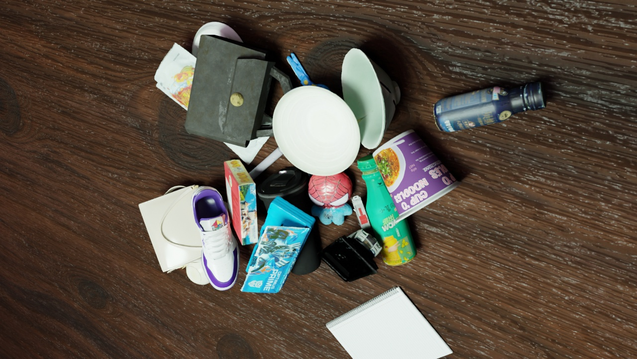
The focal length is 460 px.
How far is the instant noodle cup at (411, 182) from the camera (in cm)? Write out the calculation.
Edge pixels: (390, 139), (428, 204)
Actual size ≈ 12.9 cm
Apparent size = sqrt((428 - 390)^2 + (204 - 139)^2) = 75 px
Distance from the camera = focal length * actual size / apparent size = 460 * 12.9 / 75 = 79.1 cm
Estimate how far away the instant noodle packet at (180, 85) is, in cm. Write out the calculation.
Edge pixels: (162, 59), (263, 145)
Actual size ≈ 28.4 cm
Apparent size = sqrt((263 - 162)^2 + (145 - 59)^2) = 133 px
Distance from the camera = focal length * actual size / apparent size = 460 * 28.4 / 133 = 98.2 cm
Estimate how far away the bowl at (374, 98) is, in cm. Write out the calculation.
Edge pixels: (347, 52), (382, 139)
Actual size ≈ 16.0 cm
Apparent size = sqrt((382 - 347)^2 + (139 - 52)^2) = 94 px
Distance from the camera = focal length * actual size / apparent size = 460 * 16.0 / 94 = 78.3 cm
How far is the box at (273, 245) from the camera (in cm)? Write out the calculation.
Edge pixels: (293, 204), (256, 293)
Actual size ≈ 19.2 cm
Apparent size = sqrt((293 - 256)^2 + (293 - 204)^2) = 96 px
Distance from the camera = focal length * actual size / apparent size = 460 * 19.2 / 96 = 92.0 cm
